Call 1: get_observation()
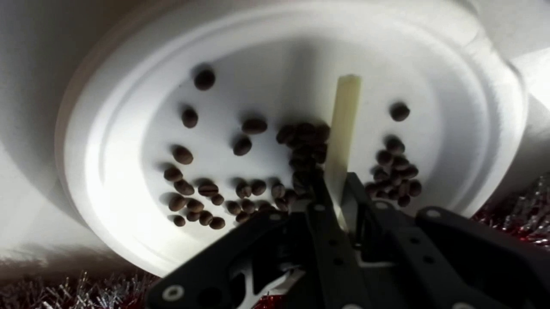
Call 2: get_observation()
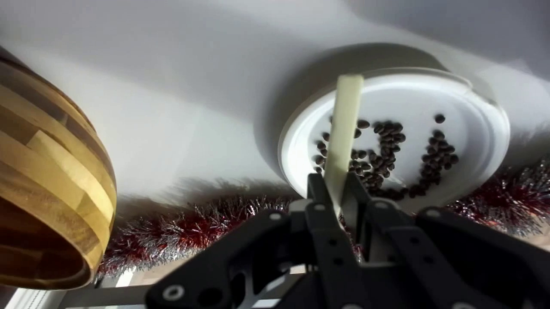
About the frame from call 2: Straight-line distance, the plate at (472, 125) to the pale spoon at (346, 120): 21.2cm.
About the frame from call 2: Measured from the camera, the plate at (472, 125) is 29.6cm away.
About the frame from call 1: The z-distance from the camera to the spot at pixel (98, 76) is 11.9cm.
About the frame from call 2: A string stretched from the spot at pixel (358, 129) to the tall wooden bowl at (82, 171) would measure 26.2cm.
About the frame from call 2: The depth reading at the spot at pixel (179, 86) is 31.5cm.
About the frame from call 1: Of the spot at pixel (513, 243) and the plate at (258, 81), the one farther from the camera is the plate at (258, 81).
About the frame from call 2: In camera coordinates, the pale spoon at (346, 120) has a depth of 14.8cm.
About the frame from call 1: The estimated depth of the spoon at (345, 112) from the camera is 14.0cm.
